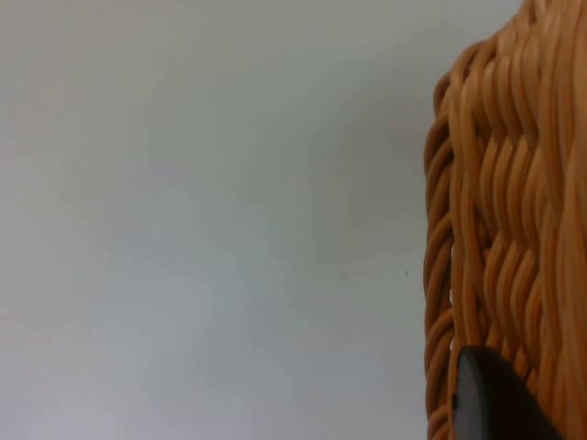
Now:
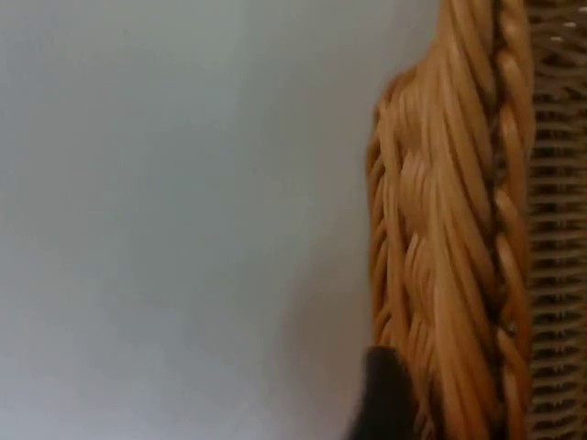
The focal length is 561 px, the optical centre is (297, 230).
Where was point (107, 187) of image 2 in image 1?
[384, 158]
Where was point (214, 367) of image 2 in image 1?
[399, 241]
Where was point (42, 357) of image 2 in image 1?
[352, 211]
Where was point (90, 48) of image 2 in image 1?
[392, 107]
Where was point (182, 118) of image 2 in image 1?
[412, 141]
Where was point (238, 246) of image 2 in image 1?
[418, 197]
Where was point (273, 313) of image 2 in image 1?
[423, 229]
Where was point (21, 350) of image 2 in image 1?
[347, 206]
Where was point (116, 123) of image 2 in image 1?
[393, 136]
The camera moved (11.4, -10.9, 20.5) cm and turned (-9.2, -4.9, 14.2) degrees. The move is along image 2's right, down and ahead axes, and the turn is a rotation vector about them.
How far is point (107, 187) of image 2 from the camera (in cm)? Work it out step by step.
Same point in image 1: (384, 158)
Lens distortion: small
With the camera's turn undone = (384, 158) rotated by (9.2, 4.9, -14.2) degrees = (405, 36)
Disparity in x = 405 - 107 = 298 px
Pixels from centre = 405 - 297 = 108 px
Depth = (focal length · move right - pixels from centre · move ahead) / disparity = (561 · 11.4 - 108 · 20.5) / 298 = (6395.4 - 2214) / 298 = 4181.4 / 298 = 14.0 cm
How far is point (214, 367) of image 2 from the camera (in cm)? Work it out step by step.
Same point in image 1: (399, 241)
Lens distortion: small
With the camera's turn undone = (399, 241) rotated by (9.2, 4.9, -14.2) degrees = (439, 118)
Disparity in y = 118 - 367 = -249 px
Pixels from centre = 118 - 230 = -112 px
Depth = (focal length · move down - pixels from centre · move ahead) / disparity = (561 · (-10.9) - (-112) · 20.5) / (-249) = (-6114.9 - (-2296)) / (-249) = -3818.9 / (-249) = 15.3 cm
